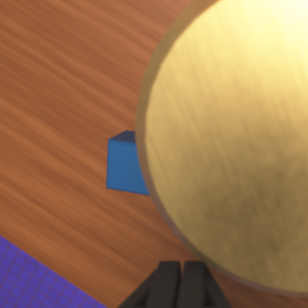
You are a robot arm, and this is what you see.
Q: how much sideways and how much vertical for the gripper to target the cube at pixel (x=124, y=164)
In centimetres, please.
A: 3.3 cm to the left and 0.9 cm up, then it's aligned.
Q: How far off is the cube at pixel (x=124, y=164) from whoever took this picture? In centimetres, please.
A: It's 19.3 cm away.
